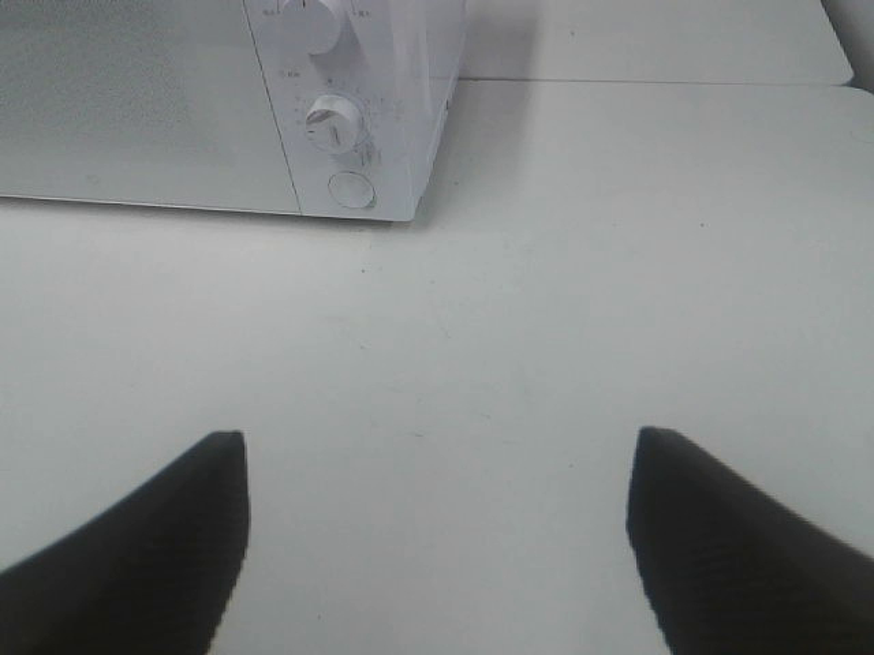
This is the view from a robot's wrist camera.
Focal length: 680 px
(1) Teleop check: in the wrist view, should I jog up or down to line up with the microwave at pixel (x=305, y=108), and how far? [inches]
Solution: 1 in up
